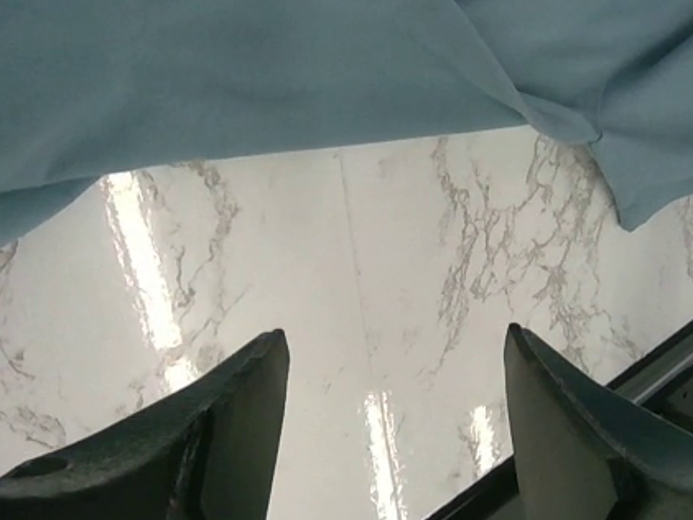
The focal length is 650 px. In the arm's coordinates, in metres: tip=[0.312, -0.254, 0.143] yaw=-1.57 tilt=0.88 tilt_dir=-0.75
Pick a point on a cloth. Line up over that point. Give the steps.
Cloth: at (73, 23)
Where the gripper would land: (176, 241)
Error right in the picture ≈ -0.032 m
Error up in the picture ≈ 0.076 m
Picture right, in the arm's axes = (cos(yaw), sin(yaw)) = (cos(-1.57), sin(-1.57)) = (0.001, -1.000)
Picture up, in the arm's axes = (-sin(yaw), cos(yaw)) = (1.000, 0.001)
Move = error right × picture right + error up × picture up = -0.032 × (0.001, -1.000) + 0.076 × (1.000, 0.001) = (0.076, 0.032) m
New position = tip + move = (0.312, -0.254) + (0.076, 0.032) = (0.388, -0.222) m
Length of the move = √(0.076² + 0.032²) = 0.082 m
Lined up before the move (within 0.02 m)? 0.082 ≥ 0.02, so no
